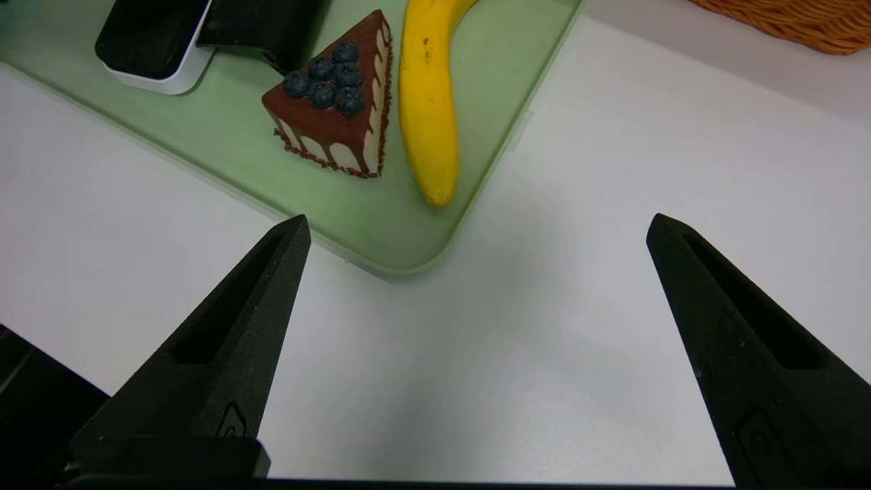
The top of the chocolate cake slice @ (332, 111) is 5 cm above the table.
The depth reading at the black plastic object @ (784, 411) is 6 cm.
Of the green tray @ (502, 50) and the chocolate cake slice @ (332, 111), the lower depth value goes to the chocolate cake slice.
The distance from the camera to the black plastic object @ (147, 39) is 28 cm.
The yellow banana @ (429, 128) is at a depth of 25 cm.
